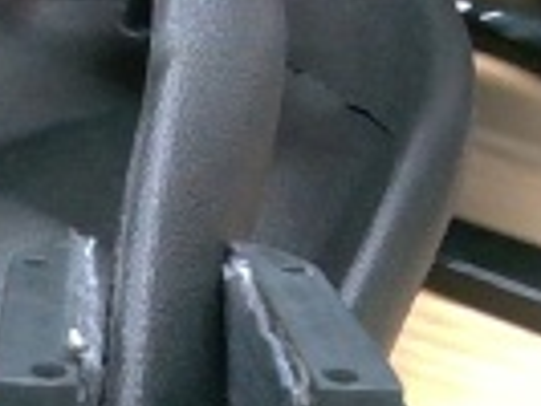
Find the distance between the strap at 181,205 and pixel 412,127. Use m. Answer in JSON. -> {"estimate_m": 0.066}
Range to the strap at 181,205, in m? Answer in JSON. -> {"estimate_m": 0.097}
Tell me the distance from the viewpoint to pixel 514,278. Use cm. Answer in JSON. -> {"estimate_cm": 28.5}
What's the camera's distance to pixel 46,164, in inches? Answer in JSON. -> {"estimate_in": 6.4}
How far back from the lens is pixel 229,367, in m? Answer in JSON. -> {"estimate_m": 0.092}
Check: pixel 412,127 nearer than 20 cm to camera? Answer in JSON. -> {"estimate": true}
